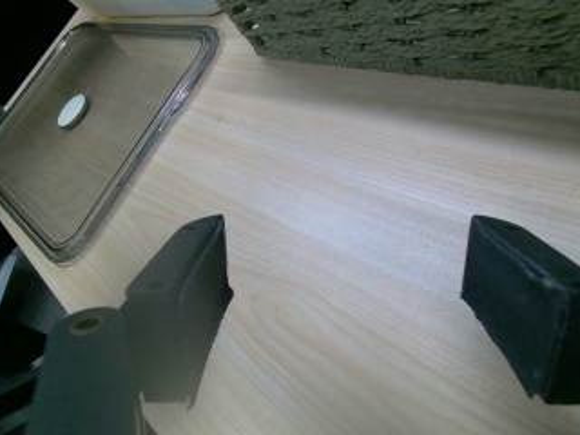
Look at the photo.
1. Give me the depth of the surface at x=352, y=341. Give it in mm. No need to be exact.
I'd say 145 millimeters.
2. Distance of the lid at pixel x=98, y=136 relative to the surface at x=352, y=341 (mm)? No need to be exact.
I'd say 277 millimeters.
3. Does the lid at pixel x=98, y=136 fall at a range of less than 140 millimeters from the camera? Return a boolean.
False
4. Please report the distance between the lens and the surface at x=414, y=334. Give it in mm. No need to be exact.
134 millimeters.
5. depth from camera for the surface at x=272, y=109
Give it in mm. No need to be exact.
That's 227 millimeters.
